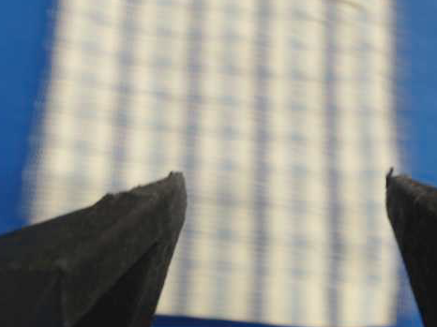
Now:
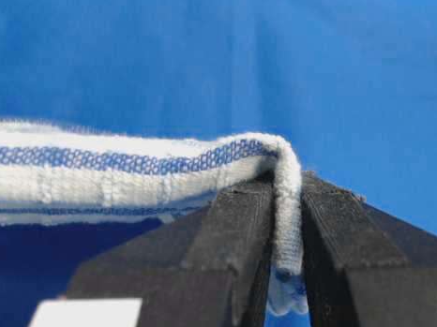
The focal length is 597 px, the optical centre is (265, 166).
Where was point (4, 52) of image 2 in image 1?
out of view
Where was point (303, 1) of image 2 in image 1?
out of view
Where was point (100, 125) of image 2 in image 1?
out of view
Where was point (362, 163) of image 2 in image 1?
out of view
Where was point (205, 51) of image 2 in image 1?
out of view
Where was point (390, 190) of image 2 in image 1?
out of view
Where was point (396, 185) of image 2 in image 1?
out of view
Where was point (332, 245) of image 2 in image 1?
on the gripper
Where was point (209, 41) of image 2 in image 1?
out of view
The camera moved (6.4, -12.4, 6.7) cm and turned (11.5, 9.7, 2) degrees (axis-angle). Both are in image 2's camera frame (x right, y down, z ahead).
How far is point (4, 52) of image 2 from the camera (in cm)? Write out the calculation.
Match in image 1: out of view, so can't triangulate
Depth ≈ 25.8 cm
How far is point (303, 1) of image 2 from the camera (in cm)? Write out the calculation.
Match in image 1: out of view, so can't triangulate
Depth ≈ 29.7 cm
